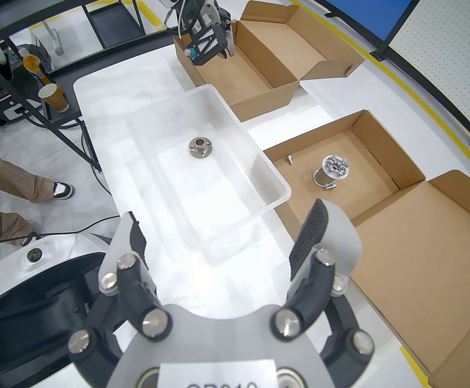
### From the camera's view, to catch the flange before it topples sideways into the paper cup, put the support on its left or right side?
Left.

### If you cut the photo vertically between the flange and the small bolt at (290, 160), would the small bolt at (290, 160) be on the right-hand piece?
Yes.

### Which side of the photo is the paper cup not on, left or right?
Right.

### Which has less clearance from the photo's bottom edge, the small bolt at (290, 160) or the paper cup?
The small bolt.

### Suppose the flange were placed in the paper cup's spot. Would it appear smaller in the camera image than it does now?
Yes.

